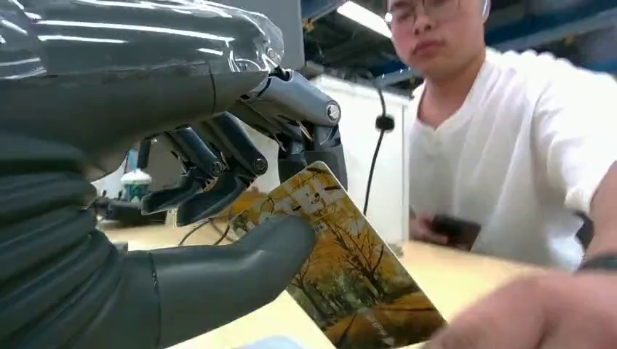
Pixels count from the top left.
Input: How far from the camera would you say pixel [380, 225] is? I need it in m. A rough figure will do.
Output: around 0.50 m
